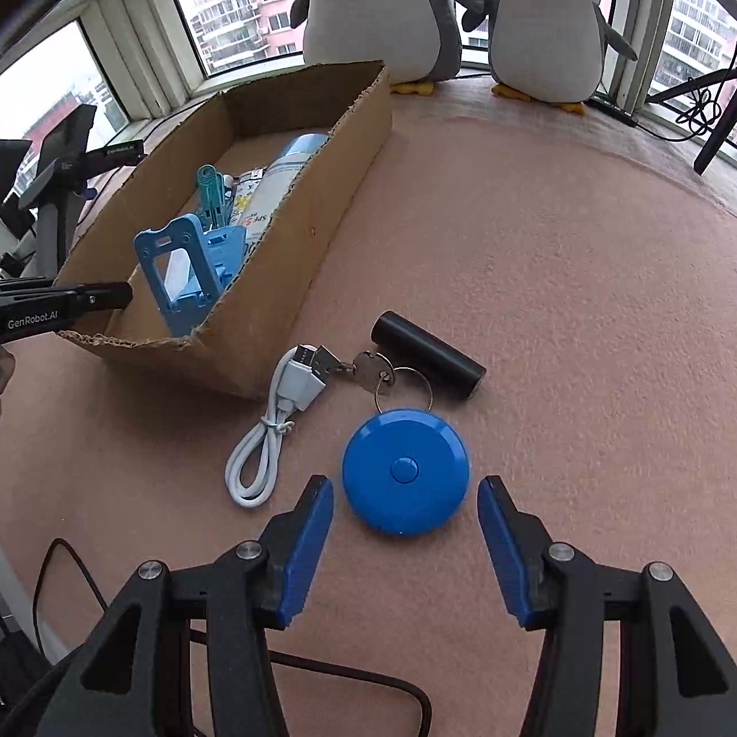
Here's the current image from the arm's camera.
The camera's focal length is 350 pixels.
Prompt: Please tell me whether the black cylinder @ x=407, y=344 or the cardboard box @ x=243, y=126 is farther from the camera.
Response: the cardboard box

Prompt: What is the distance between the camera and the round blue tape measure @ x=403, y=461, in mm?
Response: 130 millimeters

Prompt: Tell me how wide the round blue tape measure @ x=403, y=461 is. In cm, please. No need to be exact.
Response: 5 centimeters

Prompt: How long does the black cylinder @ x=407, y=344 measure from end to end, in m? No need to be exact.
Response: 0.05 meters

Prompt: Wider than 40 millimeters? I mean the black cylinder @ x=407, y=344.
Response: no

